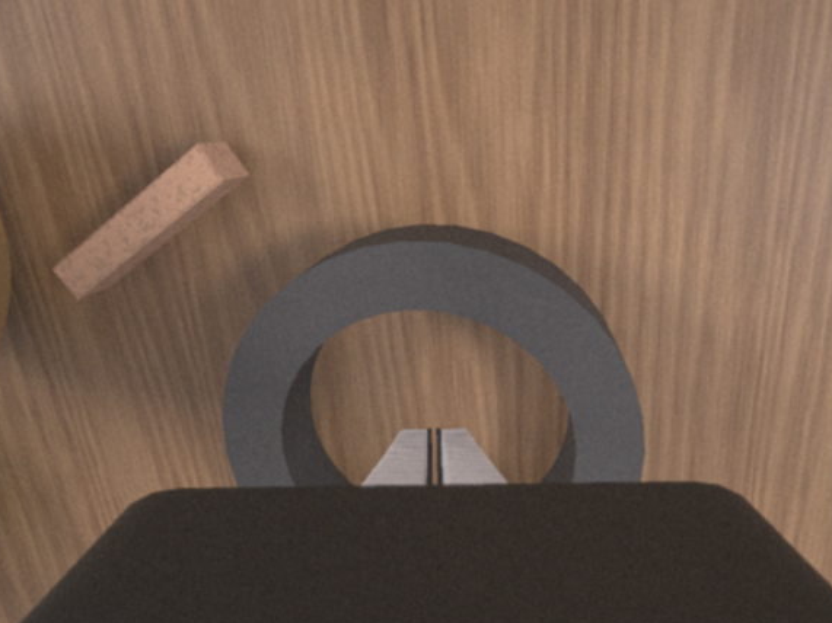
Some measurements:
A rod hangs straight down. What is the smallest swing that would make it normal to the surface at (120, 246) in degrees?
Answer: 0
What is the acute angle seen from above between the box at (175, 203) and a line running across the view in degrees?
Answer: 35
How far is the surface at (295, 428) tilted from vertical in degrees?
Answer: 0
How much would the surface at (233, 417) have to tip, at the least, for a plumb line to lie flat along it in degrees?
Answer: 90
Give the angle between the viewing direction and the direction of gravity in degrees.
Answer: 19
